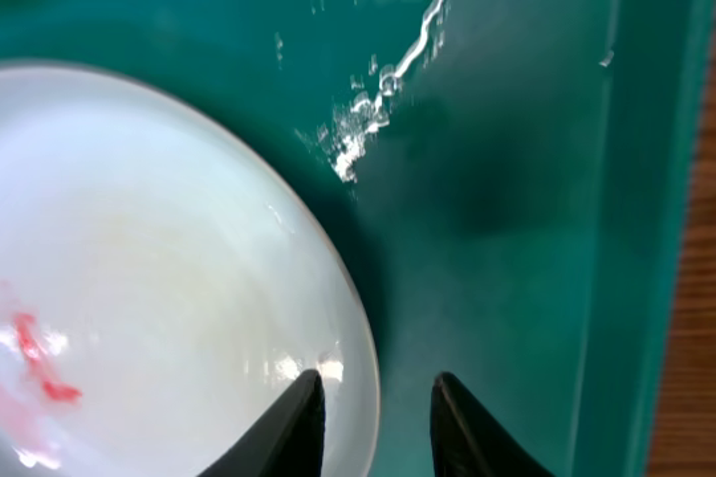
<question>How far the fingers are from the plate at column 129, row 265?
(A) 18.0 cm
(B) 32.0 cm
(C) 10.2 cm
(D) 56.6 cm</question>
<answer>(C) 10.2 cm</answer>
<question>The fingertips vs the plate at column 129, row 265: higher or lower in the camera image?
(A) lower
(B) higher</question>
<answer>(A) lower</answer>
